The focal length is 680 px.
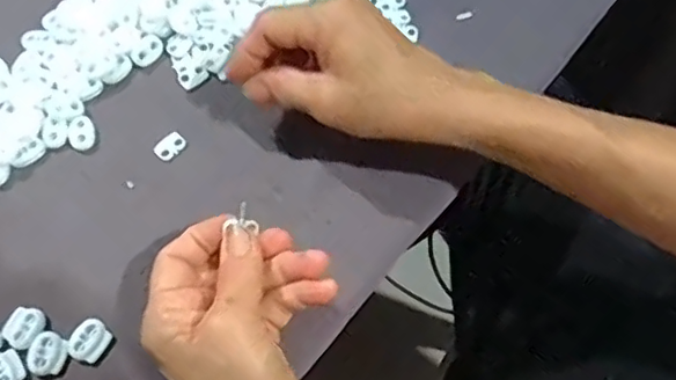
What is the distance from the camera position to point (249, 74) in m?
0.37

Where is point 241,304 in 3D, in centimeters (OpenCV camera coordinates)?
(-4.3, 5.1, 30.1)

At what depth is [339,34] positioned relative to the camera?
335 millimetres

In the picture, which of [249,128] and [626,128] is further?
[249,128]

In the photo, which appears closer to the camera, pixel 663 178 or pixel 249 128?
pixel 663 178

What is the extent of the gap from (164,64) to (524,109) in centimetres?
22.5

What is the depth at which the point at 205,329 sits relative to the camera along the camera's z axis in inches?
11.34

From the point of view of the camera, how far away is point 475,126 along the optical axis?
34.1 centimetres

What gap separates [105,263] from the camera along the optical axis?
1.216ft

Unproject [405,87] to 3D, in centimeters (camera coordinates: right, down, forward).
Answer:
(3.3, -5.0, 33.7)

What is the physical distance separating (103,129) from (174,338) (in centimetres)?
16.6

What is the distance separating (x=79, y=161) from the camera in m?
0.40

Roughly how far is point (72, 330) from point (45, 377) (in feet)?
0.09

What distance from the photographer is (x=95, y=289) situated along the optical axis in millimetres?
365

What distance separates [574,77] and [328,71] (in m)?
0.63

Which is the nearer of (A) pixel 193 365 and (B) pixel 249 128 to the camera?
(A) pixel 193 365

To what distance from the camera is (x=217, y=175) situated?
1.296 ft

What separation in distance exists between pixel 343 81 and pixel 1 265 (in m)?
0.21

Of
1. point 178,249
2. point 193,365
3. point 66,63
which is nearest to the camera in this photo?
point 193,365

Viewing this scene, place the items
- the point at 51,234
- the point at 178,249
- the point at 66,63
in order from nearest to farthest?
the point at 178,249, the point at 51,234, the point at 66,63

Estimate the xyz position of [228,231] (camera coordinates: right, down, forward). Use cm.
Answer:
(-5.3, 2.0, 33.0)

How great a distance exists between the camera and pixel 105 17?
43.3 centimetres

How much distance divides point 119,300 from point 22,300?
5.3cm
